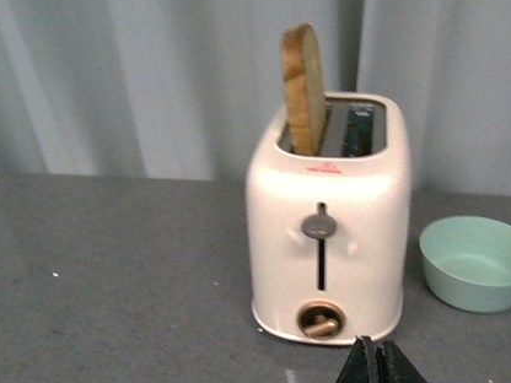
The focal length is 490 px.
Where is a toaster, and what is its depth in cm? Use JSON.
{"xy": [329, 212], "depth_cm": 34.1}
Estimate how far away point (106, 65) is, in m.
0.62
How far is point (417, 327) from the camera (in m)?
0.46
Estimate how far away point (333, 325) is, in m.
0.39
